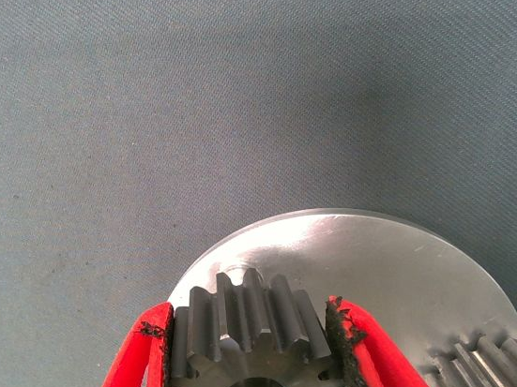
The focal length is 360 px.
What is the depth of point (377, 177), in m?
0.118
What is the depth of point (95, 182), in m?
0.127
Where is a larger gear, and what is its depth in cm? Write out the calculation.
Position in the image: (250, 358)
Edges: (171, 362), (329, 353)
Span in the image = √((329 - 171)² + (362 - 353)²) = 158 px
Real span ≈ 3.5 cm
Depth = focal length × real span / span in the image = 360 × 3.5 / 158 = 8.0 cm
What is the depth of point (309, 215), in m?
0.119
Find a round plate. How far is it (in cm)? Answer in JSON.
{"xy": [430, 295], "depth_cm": 12.6}
